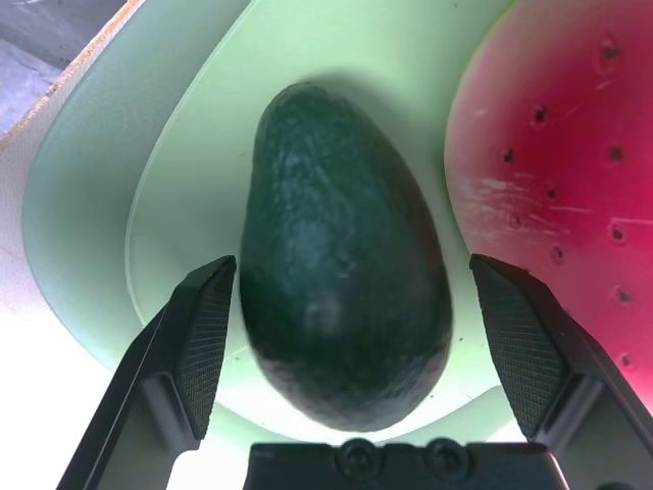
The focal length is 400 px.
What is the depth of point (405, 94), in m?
0.132
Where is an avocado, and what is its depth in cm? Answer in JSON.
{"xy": [345, 298], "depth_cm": 10.2}
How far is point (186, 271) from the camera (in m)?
0.137
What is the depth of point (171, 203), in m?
0.127
